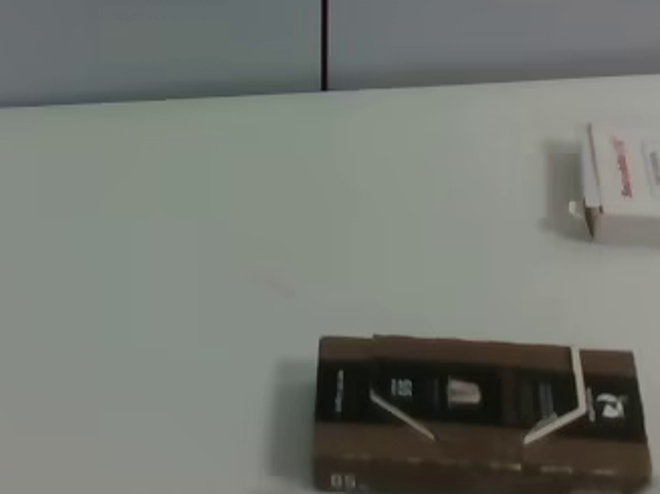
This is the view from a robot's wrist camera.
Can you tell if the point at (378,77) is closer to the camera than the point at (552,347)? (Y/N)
N
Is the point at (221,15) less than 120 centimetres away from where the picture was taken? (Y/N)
Y
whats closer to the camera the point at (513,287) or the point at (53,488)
point at (53,488)
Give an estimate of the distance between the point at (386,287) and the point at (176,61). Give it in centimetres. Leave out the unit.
21
